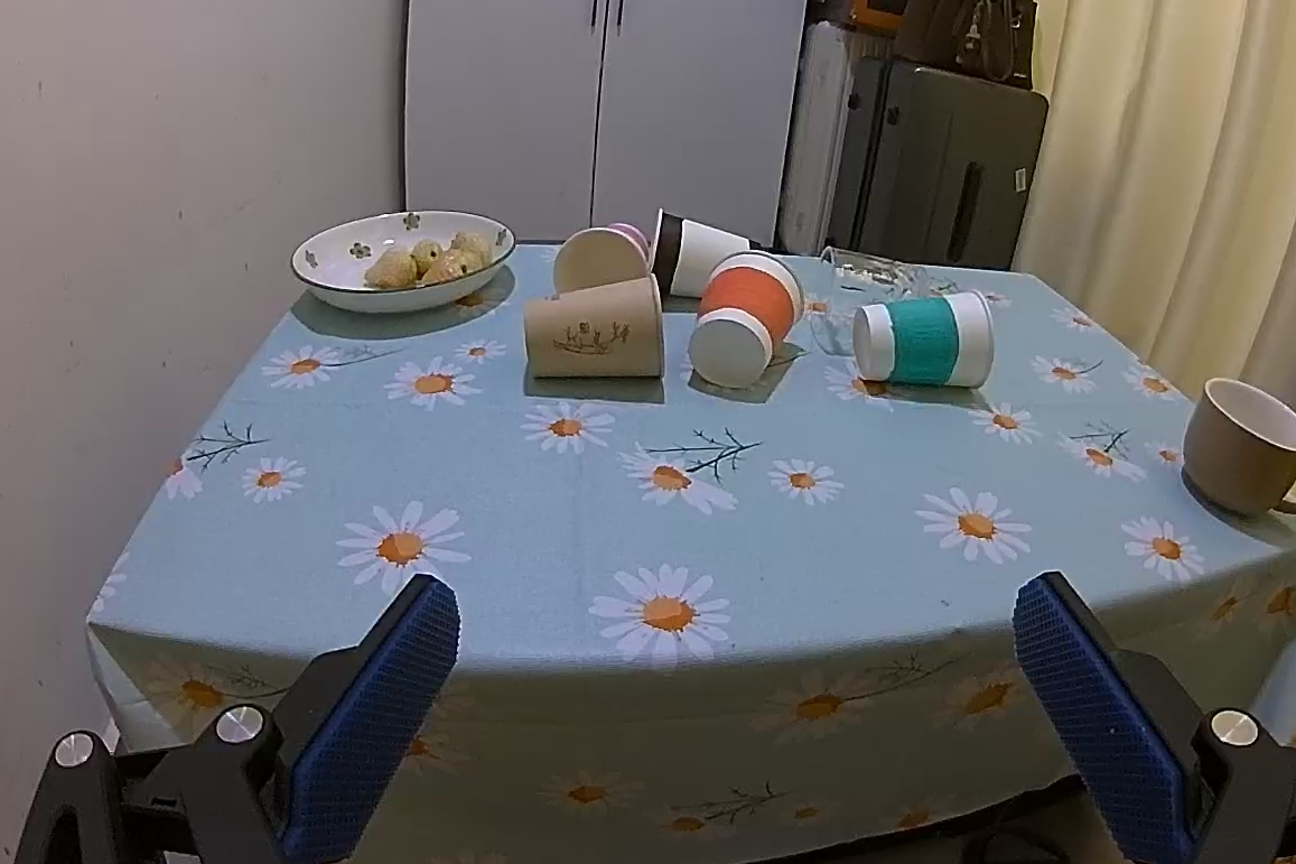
Operator: Trimming the image from the bottom edge upward, which of the pink cup at <602, 256> or the beige mug stays visible longer?
Robot: the pink cup
Operator: If the pink cup at <602, 256> were pushed toward the left edge of the photo, would it get horizontally farther from the beige mug?
Robot: yes
Operator: Moving your eyes downward from the top of the picture, which do you hit first: the beige mug or the pink cup at <602, 256>?
Robot: the pink cup
Operator: Should I advise someone starting from the teal-sleeved cup at <921, 340> to search to the right in the image for the tan paper cup at <593, 342>?
Robot: no
Operator: If the picture were mirrored horizontally, on which side of the beige mug would the black-and-white cup at <697, 254> show up, right or left?
Robot: right
